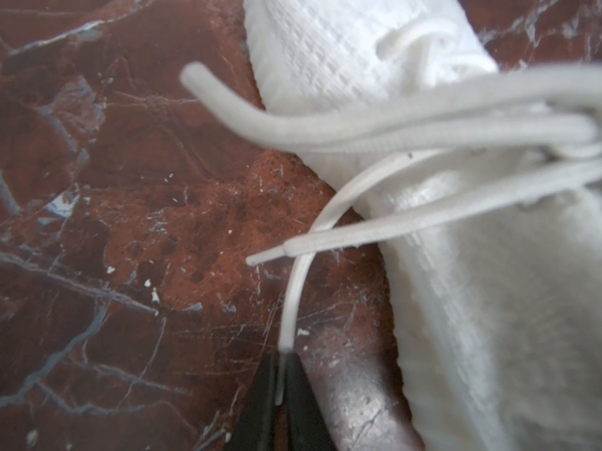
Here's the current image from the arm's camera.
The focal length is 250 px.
Input: Give me the range from the camera to pixel (140, 155). Use metres. No need to be exact. Answer in a sentence.
Output: Pixel (140, 155) lies at roughly 0.11 m from the camera.
Input: Give me the range from the camera to pixel (341, 331). Use metres. No need to be exact. Answer in a sentence.
Output: Pixel (341, 331) lies at roughly 0.11 m from the camera.
Input: Give me the range from the camera to pixel (365, 64). Use metres. No need to be exact. Answer in a sentence.
Output: Pixel (365, 64) lies at roughly 0.08 m from the camera.
Input: Give me the range from the camera to pixel (430, 419). Use metres. No need to be exact. Answer in a sentence.
Output: Pixel (430, 419) lies at roughly 0.09 m from the camera.
Input: Give me the range from the camera to pixel (118, 62). Use metres. No need to be exact. Answer in a sentence.
Output: Pixel (118, 62) lies at roughly 0.11 m from the camera.
